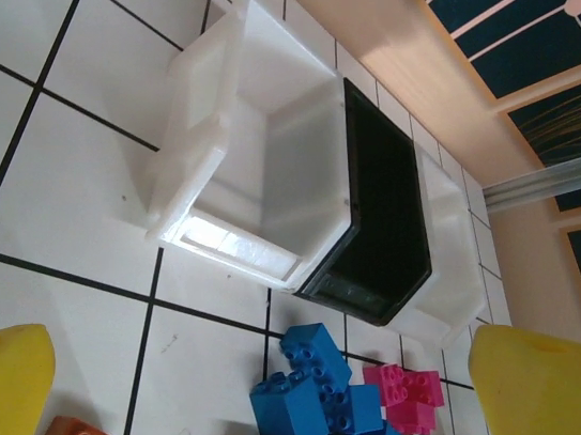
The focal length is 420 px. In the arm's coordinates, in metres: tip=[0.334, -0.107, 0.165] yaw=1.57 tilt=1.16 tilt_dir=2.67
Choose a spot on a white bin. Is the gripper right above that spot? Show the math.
White bin: at (266, 134)
Spot straight below the gripper: (11, 378)
Gap right in the picture: about 0.159 m
Gap up in the picture: about 0.210 m
Picture right, in the arm's axes = (cos(yaw), sin(yaw)) = (cos(1.57), sin(1.57)) = (0.001, 1.000)
Picture up, in the arm's axes = (-sin(yaw), cos(yaw)) = (-1.000, 0.001)
Move = gap right * picture right + gap up * picture up = 0.159 * (0.001, 1.000) + 0.210 * (-1.000, 0.001) = (-0.210, 0.159) m
New position = tip + move = (0.334, -0.107) + (-0.210, 0.159) = (0.124, 0.052) m
Distance to move = sqrt((-0.210)^2 + 0.159^2) = 0.263 m
Lined up (within 0.02 m)? 0.263 >= 0.02, so no
